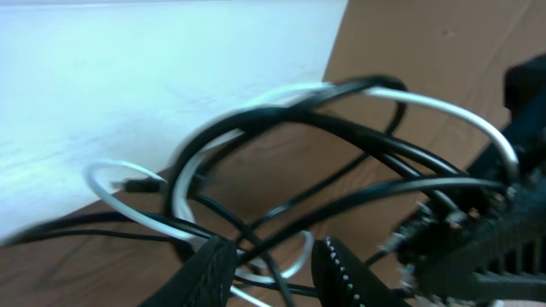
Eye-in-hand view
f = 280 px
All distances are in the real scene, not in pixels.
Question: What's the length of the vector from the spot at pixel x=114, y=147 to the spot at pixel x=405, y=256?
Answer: About 530 millimeters.

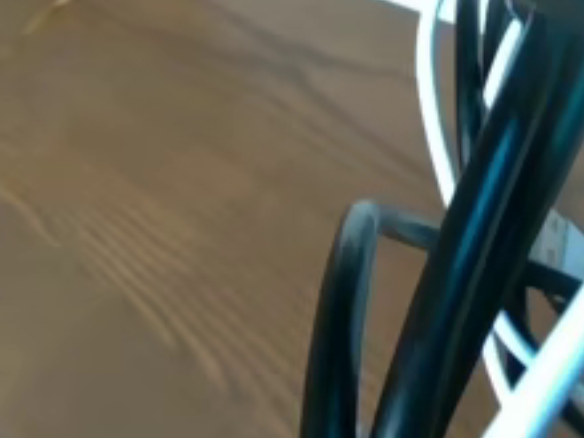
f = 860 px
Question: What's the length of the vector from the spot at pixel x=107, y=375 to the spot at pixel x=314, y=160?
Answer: About 229 millimeters.

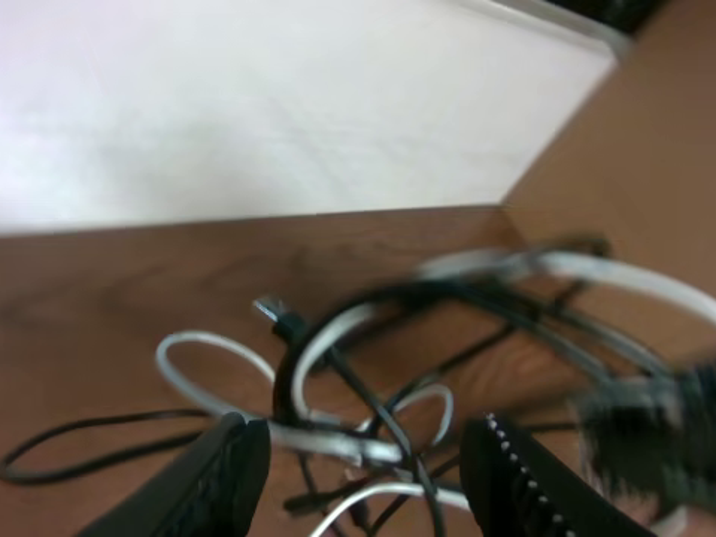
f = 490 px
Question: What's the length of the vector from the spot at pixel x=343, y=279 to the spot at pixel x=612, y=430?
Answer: About 594 millimeters.

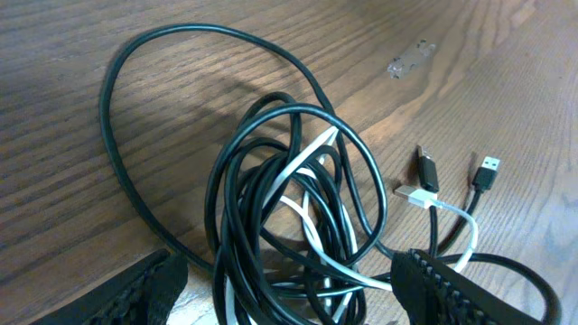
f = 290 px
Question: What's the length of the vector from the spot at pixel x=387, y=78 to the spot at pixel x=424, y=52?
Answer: About 66 millimeters.

